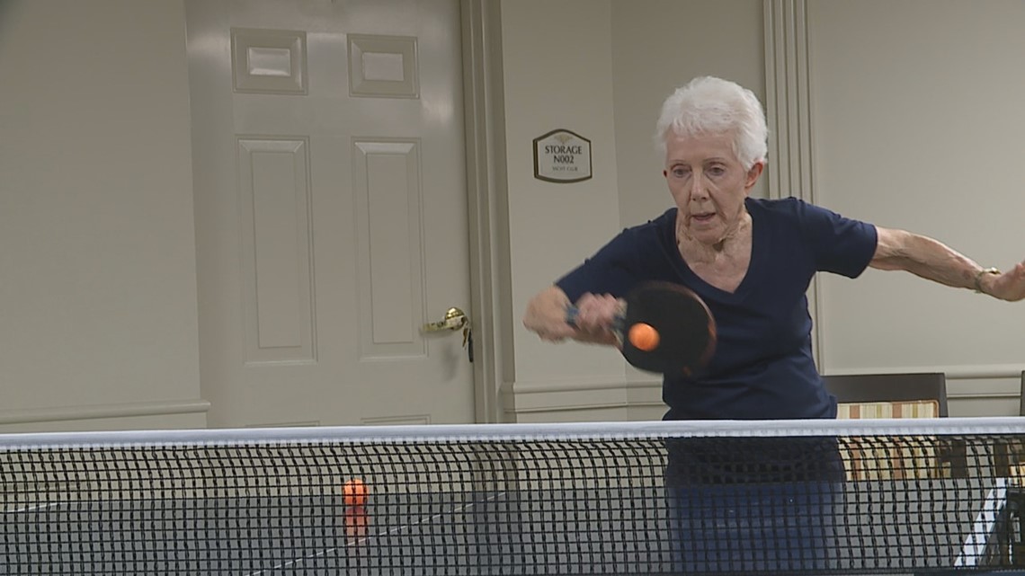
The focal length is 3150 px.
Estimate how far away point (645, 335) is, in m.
6.55
